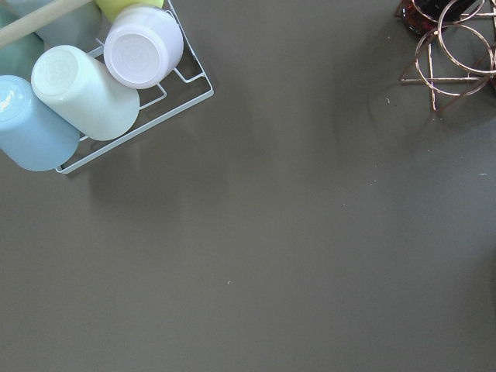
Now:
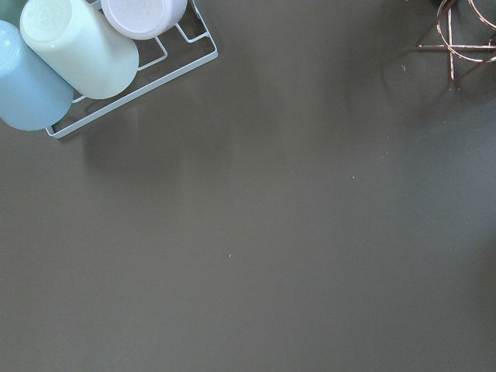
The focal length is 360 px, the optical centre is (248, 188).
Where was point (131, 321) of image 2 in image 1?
[135, 347]
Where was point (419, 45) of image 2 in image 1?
[402, 79]
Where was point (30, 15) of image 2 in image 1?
[40, 71]
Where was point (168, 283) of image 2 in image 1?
[170, 310]
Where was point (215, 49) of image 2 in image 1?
[210, 88]
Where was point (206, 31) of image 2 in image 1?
[202, 71]
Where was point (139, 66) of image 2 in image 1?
[141, 105]
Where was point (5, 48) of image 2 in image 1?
[18, 101]
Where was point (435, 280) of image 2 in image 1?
[426, 303]
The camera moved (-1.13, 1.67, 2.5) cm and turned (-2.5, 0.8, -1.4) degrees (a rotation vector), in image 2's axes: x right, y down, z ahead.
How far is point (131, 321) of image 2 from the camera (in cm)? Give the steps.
Same point in image 1: (135, 347)
Lens distortion: small
With the camera's turn undone = (135, 347) rotated by (2.5, -0.8, 1.4) degrees = (128, 326)
Shift in y = 326 - 321 = 5 px, too small to triangulate
Depth ≈ 42.2 cm
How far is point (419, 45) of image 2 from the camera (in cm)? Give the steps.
Same point in image 1: (402, 79)
Lens distortion: small
With the camera's turn undone = (402, 79) rotated by (2.5, -0.8, 1.4) degrees = (401, 66)
Shift in y = 66 - 45 = 21 px
Pixels from centre = 66 - 188 = -122 px
Depth = (focal length × move down - pixels from centre × move ahead) / shift = (360 × 1.67 - (-122) × 2.5) / 21 = (601.2 - (-305)) / 21 = 906.2 / 21 = 43.2 cm
